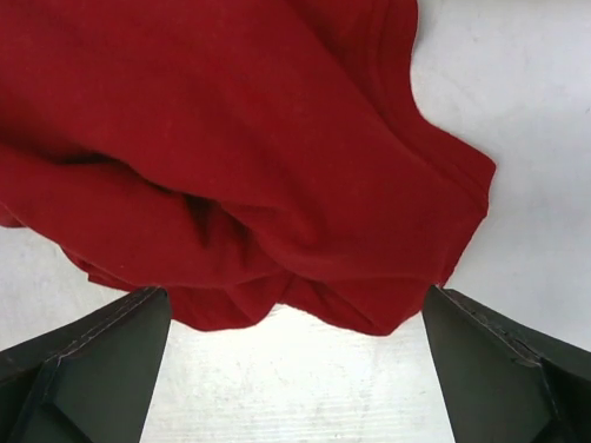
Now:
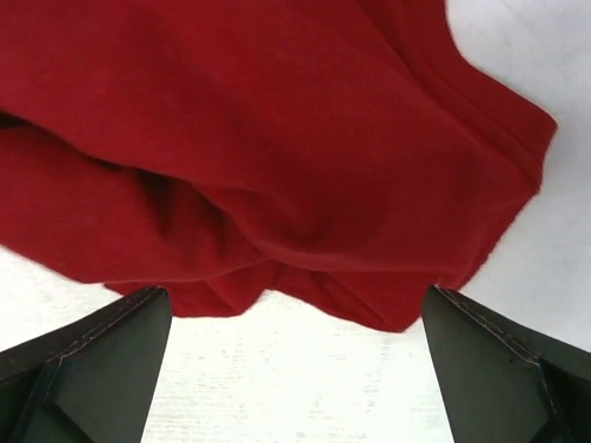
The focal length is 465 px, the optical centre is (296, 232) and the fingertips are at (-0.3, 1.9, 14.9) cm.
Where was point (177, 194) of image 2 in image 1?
[212, 215]
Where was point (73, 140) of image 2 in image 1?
[140, 170]
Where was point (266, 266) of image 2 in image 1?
[278, 279]
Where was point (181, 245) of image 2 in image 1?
[214, 255]
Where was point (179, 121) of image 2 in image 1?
[225, 159]
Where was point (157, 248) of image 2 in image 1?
[195, 256]
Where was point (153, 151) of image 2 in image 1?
[200, 178]
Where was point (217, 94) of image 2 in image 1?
[252, 141]
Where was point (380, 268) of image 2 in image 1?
[369, 274]
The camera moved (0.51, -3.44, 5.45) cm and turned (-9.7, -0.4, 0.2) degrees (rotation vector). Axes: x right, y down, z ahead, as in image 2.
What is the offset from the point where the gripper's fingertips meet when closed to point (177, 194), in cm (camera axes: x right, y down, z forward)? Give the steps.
In image 1: (212, 215)
Lens distortion: small
Without the rotation = (212, 215) rotated by (9.7, 0.4, -0.2) degrees = (213, 135)
Disparity in y = 135 - 194 = -59 px
Pixels from centre = 135 - 232 = -97 px
Depth = (focal length * move down - pixels from centre * move ahead) / disparity = (465 * (-3.44) - (-97) * 5.45) / (-59) = (-1599.6 - (-528.65)) / (-59) = -1070.95 / (-59) = 18.2 cm
Right of the camera = (x - centre x) * depth / focal length = (177 - 296) * 18.2 / 465 = -4.7 cm
Down from the camera = (y - centre y) * depth / focal length = (194 - 232) * 18.2 / 465 = -1.5 cm
From the fingertips = (right, down, depth) - fingertips = (-4.7, -1.5, 18.2) - (-0.3, 1.9, 14.9) = (-4.4, -3.4, 3.3) cm
Between the fingers? no
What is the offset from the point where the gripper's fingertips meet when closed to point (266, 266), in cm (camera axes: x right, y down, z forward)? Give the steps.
In image 1: (278, 279)
Lens distortion: small
Without the rotation = (278, 279) rotated by (9.7, 0.4, -0.2) degrees = (281, 200)
Disparity in y = 200 - 266 = -66 px
Pixels from centre = 200 - 232 = -32 px
Depth = (focal length * move down - pixels from centre * move ahead) / disparity = (465 * (-3.44) - (-32) * 5.45) / (-66) = (-1599.6 - (-174.4)) / (-66) = -1425.2 / (-66) = 21.6 cm
Right of the camera = (x - centre x) * depth / focal length = (266 - 296) * 21.6 / 465 = -1.4 cm
Down from the camera = (y - centre y) * depth / focal length = (266 - 232) * 21.6 / 465 = 1.6 cm
From the fingertips = (right, down, depth) - fingertips = (-1.4, 1.6, 21.6) - (-0.3, 1.9, 14.9) = (-1.1, -0.3, 6.7) cm
Between the fingers? no
